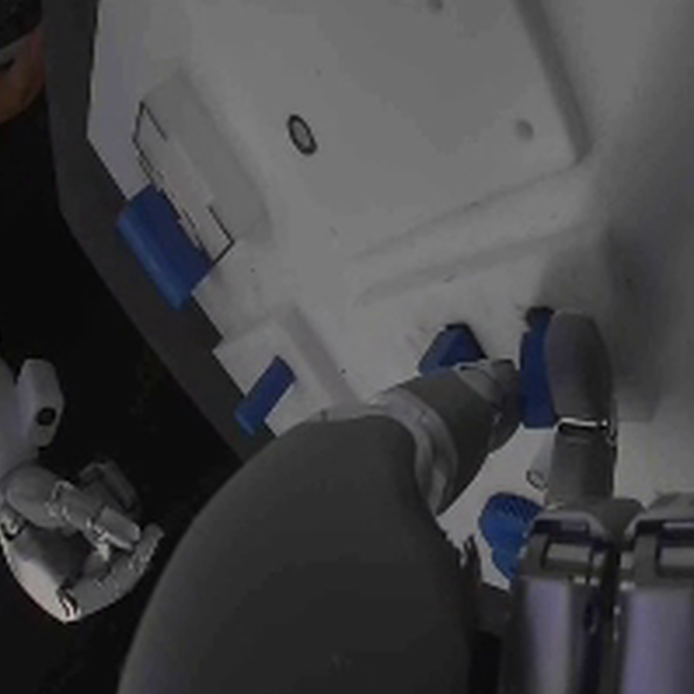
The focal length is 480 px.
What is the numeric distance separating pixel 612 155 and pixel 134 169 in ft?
1.021

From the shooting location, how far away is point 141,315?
649 mm

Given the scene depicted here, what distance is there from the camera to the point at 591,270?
10.6 cm

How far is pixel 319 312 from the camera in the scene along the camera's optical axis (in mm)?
244

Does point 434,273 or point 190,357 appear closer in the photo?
point 434,273

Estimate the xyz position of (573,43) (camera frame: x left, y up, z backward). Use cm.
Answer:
(-4.4, 5.4, -8.8)

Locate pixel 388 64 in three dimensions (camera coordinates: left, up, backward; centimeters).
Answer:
(-0.8, 5.8, -11.8)

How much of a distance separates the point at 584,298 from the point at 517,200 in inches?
1.10

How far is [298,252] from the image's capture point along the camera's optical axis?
0.740ft

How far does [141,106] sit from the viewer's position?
205 mm

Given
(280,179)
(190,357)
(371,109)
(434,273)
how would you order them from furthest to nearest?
(190,357), (280,179), (434,273), (371,109)

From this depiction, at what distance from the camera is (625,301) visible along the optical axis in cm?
10.7

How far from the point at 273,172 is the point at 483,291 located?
0.347 feet

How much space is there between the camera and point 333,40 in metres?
0.126

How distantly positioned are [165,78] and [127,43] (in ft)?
0.115

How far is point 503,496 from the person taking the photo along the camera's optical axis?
21.5cm

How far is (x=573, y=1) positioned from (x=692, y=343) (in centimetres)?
7.4

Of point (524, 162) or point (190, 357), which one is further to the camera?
point (190, 357)

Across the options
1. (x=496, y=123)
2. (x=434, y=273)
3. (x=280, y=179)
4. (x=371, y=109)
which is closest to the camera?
(x=496, y=123)

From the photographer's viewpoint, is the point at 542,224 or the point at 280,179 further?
the point at 280,179

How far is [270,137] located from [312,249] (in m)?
0.051

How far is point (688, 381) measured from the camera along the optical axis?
107mm

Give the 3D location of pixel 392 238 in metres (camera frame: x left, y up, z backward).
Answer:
(-0.014, 0.029, -0.157)
